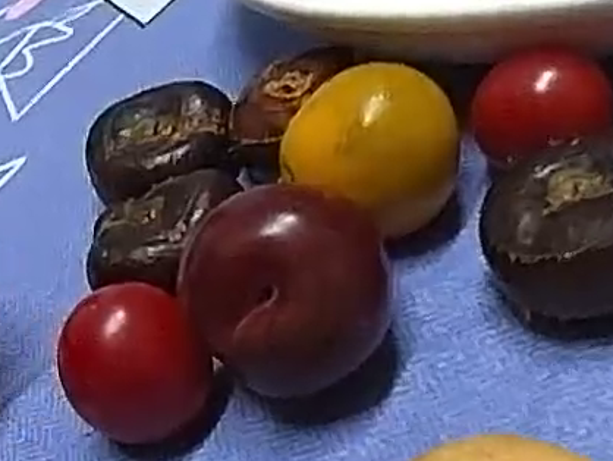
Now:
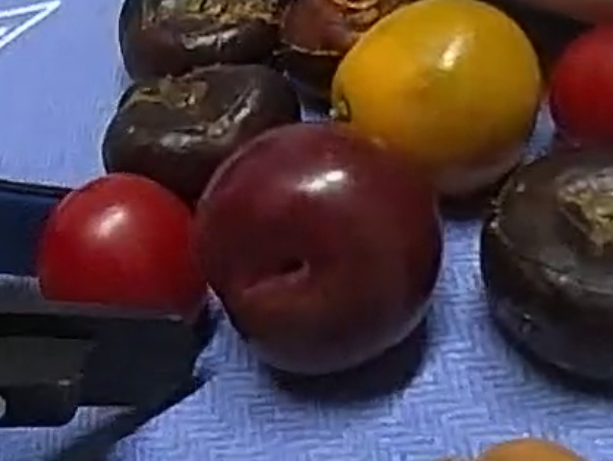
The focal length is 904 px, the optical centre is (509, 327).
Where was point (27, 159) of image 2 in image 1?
[26, 297]
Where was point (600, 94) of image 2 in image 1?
[516, 117]
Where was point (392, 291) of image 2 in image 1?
[356, 310]
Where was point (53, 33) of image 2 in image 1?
[25, 184]
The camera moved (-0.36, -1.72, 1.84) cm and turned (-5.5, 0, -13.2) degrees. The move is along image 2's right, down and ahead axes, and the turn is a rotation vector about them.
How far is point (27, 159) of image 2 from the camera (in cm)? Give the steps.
Match in image 1: (26, 297)
Lens distortion: too large to triangulate
Estimated depth ≈ 19.8 cm
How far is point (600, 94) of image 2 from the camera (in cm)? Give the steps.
Match in image 1: (516, 117)
Lens distortion: small
Corrected for the turn = (516, 117) rotated by (5.5, 0, 13.2) degrees = (575, 31)
Disparity in y = 31 - 94 = -63 px
Pixels from centre = 31 - 327 = -296 px
Depth = (focal length × move down - pixels from centre × move ahead) / disparity = (904 × (-1.72) - (-296) × 1.84) / (-63) = (-1554.88 - (-544.64)) / (-63) = -1010.24 / (-63) = 16.0 cm
